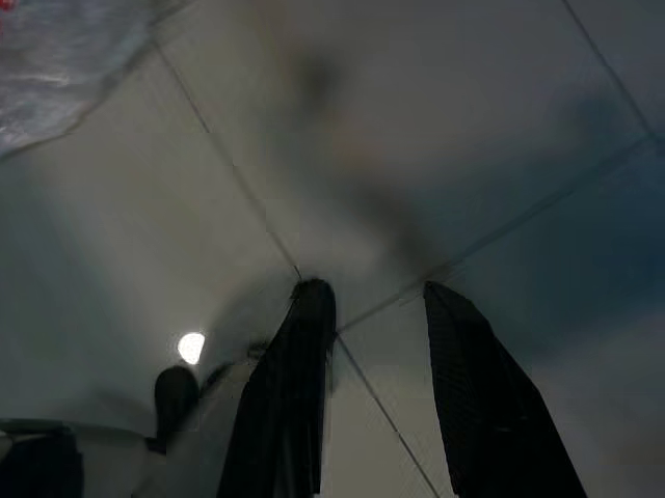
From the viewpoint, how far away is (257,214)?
682 mm

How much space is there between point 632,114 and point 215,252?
29.06 inches

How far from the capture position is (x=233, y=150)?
68.4 centimetres

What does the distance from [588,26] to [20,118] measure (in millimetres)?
931

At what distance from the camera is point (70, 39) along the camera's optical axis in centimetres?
59.1

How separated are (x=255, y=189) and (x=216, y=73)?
7.61 inches

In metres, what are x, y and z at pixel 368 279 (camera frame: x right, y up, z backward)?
(0.060, -0.057, -0.680)

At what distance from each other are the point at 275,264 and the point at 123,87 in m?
0.36

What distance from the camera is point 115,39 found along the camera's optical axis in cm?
63.1

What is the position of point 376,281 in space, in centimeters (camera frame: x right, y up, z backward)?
(7.3, -6.0, -68.0)

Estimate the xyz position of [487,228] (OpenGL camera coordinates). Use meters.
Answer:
(0.263, 0.025, -0.717)

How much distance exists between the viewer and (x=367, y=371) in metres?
0.66

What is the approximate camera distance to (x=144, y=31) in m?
0.65

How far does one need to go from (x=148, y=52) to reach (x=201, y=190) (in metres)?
0.23

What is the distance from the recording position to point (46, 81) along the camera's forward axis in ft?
2.04

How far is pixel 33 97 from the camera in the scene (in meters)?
0.63

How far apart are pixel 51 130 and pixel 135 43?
19.1cm

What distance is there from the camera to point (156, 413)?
689 mm
